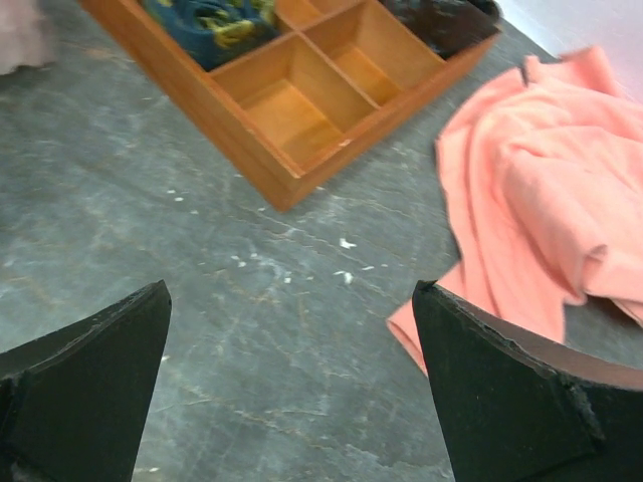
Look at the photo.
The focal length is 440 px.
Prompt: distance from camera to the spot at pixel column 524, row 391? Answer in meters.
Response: 0.080 m.

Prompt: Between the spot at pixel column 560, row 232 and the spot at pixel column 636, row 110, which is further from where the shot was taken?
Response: The spot at pixel column 636, row 110.

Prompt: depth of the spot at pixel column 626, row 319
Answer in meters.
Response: 0.358 m.

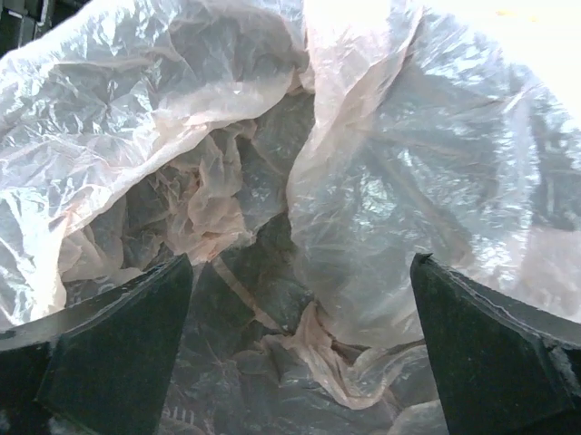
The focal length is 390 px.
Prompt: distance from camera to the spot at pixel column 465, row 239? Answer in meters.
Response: 0.163 m.

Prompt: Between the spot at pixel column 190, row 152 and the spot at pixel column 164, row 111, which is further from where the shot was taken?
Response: The spot at pixel column 190, row 152.

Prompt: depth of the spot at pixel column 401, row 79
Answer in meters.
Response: 0.143 m.

